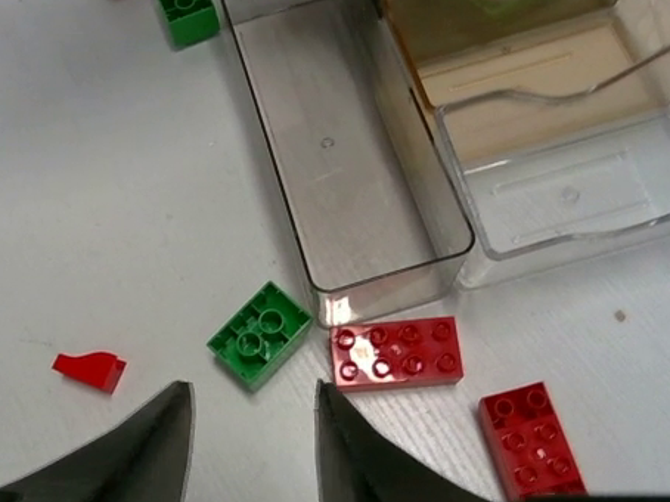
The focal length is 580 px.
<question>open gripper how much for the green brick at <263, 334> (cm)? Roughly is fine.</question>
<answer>Roughly 4 centimetres.</answer>
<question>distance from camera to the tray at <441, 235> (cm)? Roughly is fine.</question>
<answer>Roughly 30 centimetres.</answer>
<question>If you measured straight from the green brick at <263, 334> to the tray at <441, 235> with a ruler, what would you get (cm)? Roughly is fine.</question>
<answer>Roughly 11 centimetres.</answer>
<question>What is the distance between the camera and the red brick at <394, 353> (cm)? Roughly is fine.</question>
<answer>Roughly 29 centimetres.</answer>
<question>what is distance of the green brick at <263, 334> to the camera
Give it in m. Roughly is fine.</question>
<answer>Roughly 0.30 metres.</answer>
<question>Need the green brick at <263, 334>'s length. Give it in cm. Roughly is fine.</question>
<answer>Roughly 5 centimetres.</answer>
